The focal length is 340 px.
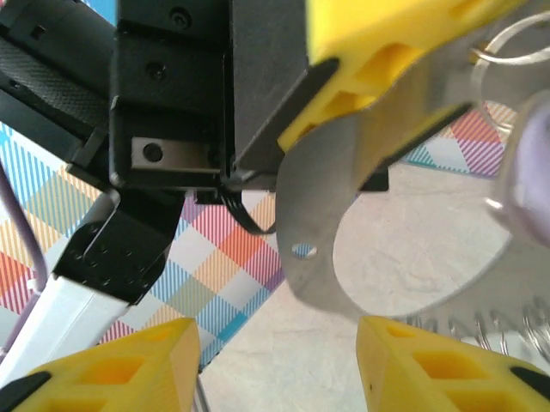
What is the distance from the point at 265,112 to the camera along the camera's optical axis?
0.069 m

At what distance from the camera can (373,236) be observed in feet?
2.392

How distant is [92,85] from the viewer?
15.2cm

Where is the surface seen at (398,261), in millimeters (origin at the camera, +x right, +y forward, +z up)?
(243, 643, -104)

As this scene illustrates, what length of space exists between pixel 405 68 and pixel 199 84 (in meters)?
0.061

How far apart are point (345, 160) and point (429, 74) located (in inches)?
1.05

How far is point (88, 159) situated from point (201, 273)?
0.648m

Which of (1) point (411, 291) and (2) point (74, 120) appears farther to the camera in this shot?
(1) point (411, 291)

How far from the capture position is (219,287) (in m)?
0.824

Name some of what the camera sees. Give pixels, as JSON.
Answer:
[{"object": "key", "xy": [532, 164]}]

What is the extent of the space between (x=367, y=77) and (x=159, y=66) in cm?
6.0

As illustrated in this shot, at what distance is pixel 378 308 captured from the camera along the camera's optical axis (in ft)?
1.980

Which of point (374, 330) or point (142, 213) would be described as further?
point (142, 213)

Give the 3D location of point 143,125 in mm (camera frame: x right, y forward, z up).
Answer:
(-37, 98, 24)

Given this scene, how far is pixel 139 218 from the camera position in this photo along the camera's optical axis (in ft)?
0.611

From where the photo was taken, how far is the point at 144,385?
0.061m

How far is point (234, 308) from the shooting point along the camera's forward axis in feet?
2.819

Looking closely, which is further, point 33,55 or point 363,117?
point 33,55
